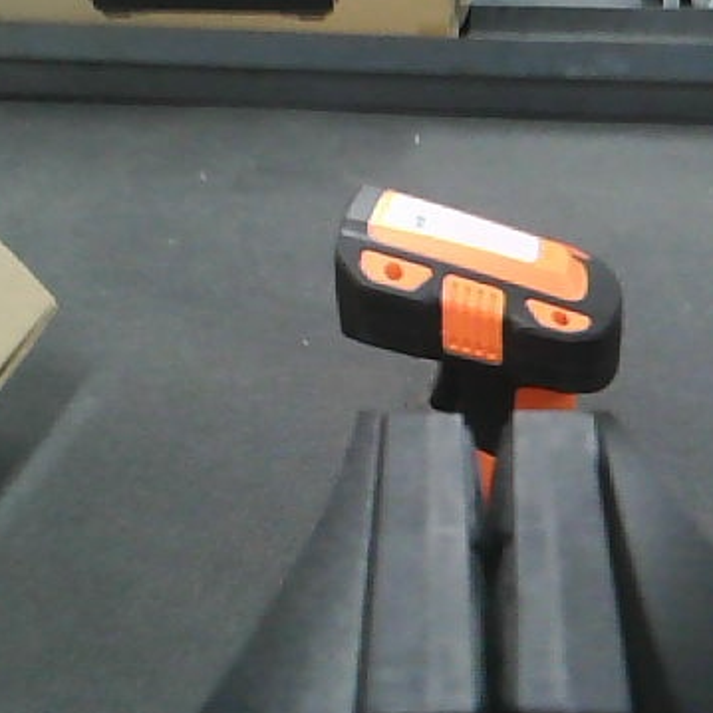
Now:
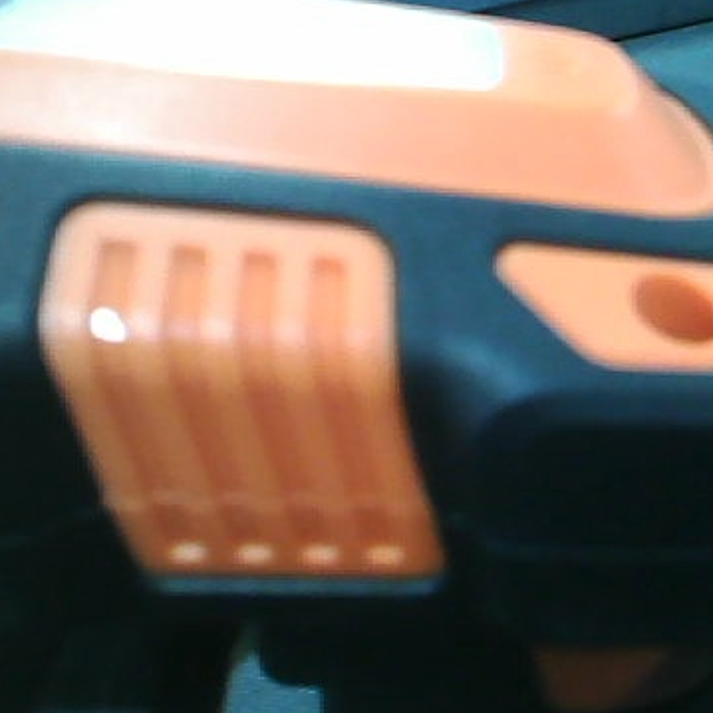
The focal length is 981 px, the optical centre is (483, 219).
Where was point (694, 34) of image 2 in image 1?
[662, 130]
